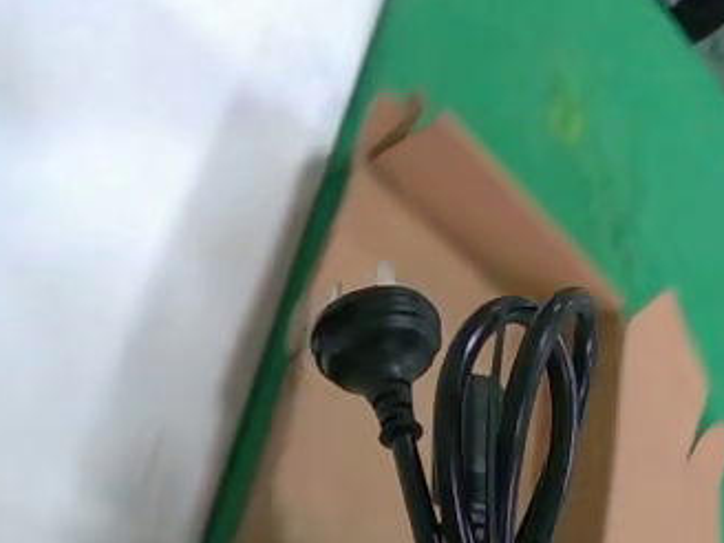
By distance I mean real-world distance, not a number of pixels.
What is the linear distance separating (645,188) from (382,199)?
13.42 inches

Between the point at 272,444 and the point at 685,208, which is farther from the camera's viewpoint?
the point at 685,208

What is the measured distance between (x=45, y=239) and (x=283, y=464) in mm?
125

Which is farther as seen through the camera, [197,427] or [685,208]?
[685,208]

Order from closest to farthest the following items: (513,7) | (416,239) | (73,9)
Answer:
(73,9) → (416,239) → (513,7)

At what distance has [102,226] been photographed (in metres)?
0.35

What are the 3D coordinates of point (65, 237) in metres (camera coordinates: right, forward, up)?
(-0.113, 0.341, 0.012)

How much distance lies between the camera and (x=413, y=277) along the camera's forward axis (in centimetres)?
46.5

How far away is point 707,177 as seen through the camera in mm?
832

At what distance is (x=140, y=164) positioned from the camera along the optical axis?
0.38 metres

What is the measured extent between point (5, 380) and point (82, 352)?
32 mm

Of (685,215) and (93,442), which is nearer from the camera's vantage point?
(93,442)

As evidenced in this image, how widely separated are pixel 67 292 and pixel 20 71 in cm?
9.1

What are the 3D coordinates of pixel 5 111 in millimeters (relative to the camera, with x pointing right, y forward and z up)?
(-134, 344, 60)

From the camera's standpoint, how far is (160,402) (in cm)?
34.1

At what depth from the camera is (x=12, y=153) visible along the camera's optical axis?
33.9cm

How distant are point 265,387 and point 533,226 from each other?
18.4 centimetres

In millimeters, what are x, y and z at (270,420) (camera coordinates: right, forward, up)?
(-38, 359, -62)

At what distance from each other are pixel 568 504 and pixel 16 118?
0.32 meters

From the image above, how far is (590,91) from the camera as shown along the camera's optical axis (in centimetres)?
70.7

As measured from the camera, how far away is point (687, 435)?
60.9 cm

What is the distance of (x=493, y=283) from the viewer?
1.681 feet

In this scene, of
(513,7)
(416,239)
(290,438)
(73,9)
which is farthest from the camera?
(513,7)
